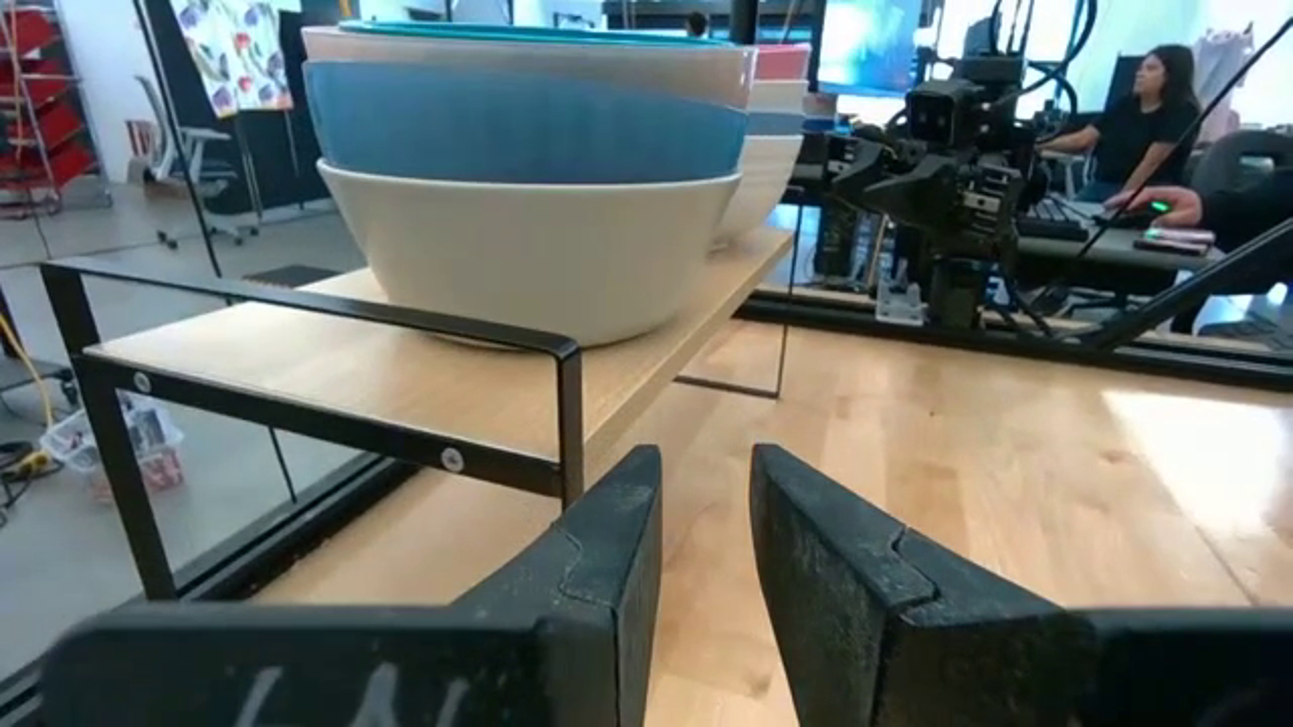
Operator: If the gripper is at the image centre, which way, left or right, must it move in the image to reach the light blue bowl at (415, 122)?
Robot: left
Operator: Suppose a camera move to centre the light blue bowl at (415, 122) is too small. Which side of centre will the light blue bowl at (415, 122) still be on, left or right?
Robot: left
